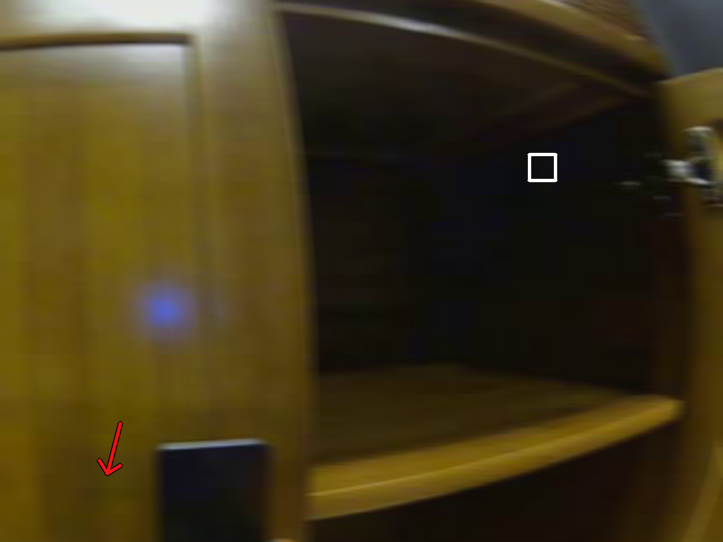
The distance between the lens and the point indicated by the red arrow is 13.2 cm.
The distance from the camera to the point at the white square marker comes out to 39.7 cm.
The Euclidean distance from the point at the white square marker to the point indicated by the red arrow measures 37.9 cm.
